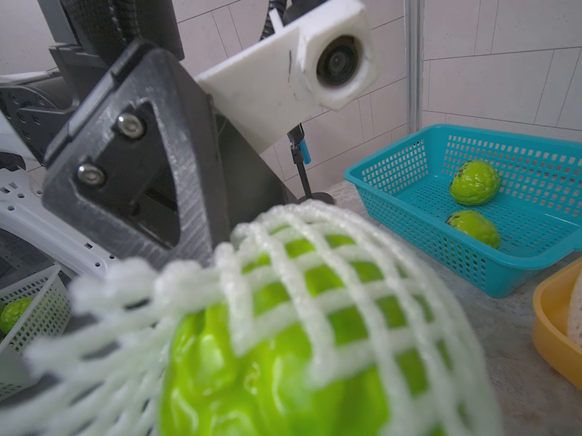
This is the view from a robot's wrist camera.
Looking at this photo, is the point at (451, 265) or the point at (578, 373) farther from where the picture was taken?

The point at (451, 265).

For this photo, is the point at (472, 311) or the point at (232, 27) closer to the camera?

The point at (472, 311).

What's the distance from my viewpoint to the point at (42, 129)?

17.4 cm.

